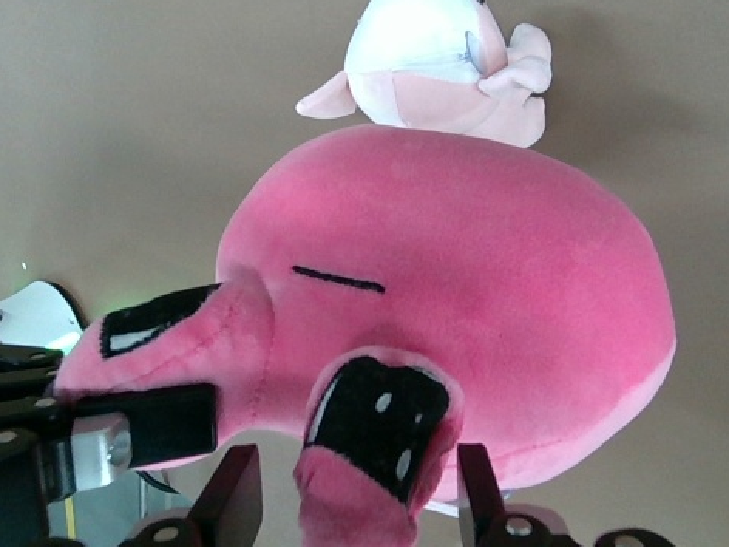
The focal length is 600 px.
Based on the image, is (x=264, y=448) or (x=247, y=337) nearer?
(x=247, y=337)

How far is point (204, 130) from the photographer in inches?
27.04

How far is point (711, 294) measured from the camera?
449 millimetres

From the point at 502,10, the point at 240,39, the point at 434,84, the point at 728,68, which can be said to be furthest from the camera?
the point at 240,39

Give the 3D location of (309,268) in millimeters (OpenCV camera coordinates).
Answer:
(-17, -2, 190)

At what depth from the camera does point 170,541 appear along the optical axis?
115 millimetres

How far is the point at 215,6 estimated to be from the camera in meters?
0.622

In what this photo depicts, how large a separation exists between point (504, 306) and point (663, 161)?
0.328m

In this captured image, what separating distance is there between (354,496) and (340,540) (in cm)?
1.1

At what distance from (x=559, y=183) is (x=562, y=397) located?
7.1cm

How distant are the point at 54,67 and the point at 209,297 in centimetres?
75.6

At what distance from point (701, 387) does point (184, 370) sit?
1.458ft

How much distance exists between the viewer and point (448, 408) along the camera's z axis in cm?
16.0

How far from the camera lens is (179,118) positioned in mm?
701

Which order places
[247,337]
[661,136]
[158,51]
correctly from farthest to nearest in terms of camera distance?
1. [158,51]
2. [661,136]
3. [247,337]

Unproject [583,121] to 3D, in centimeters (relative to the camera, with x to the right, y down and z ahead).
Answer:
(17.3, -12.1, 46.0)

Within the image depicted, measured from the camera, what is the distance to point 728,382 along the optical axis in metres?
0.463

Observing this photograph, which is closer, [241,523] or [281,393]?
[241,523]

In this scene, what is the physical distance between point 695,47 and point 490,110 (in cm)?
16.4

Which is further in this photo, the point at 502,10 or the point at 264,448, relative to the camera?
the point at 264,448

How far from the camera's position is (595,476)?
21.87 inches

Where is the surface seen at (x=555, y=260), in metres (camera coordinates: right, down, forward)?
(0.059, -0.004, 0.183)

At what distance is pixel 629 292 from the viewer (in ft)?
0.624
